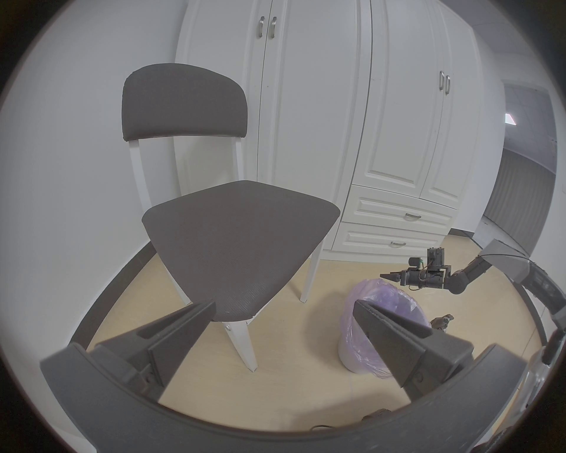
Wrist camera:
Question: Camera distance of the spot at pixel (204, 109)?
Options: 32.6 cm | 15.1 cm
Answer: 32.6 cm

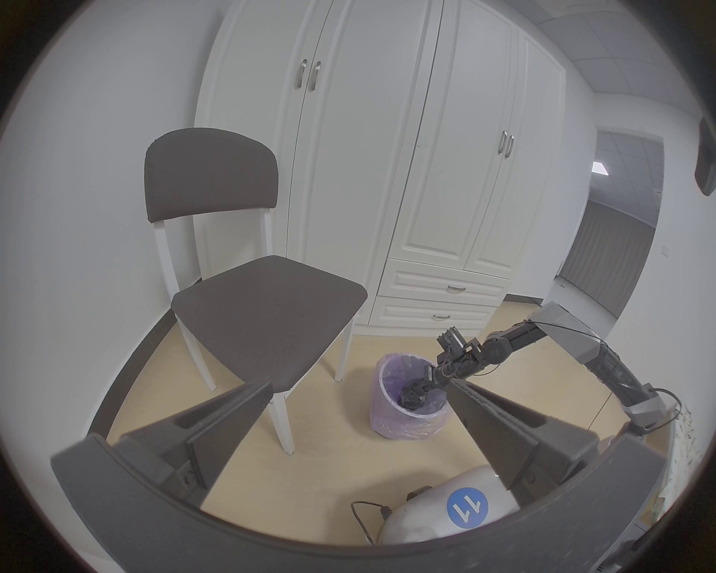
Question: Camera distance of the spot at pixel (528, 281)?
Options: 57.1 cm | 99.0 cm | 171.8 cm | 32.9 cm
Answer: 171.8 cm

